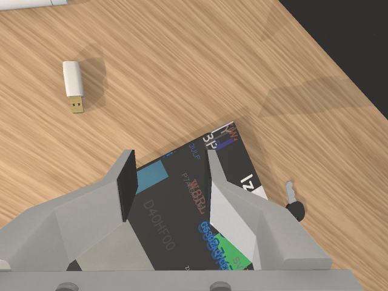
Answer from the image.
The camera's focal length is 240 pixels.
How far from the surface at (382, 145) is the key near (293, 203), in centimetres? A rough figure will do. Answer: The Euclidean distance from the key near (293, 203) to the surface at (382, 145) measures 15 cm.
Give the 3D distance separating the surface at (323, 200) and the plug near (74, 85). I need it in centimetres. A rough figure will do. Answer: Measured point to point, the surface at (323, 200) and the plug near (74, 85) are 27 cm apart.
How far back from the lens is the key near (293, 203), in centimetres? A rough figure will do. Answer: The camera sees the key near (293, 203) at a depth of 24 cm.
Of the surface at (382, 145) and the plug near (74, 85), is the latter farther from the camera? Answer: no
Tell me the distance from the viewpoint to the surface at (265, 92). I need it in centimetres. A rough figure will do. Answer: The surface at (265, 92) is at a depth of 24 cm.
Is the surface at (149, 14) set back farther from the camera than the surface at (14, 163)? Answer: yes
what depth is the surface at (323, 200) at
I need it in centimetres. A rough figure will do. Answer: Along the camera's viewing axis, the surface at (323, 200) is 26 cm out.
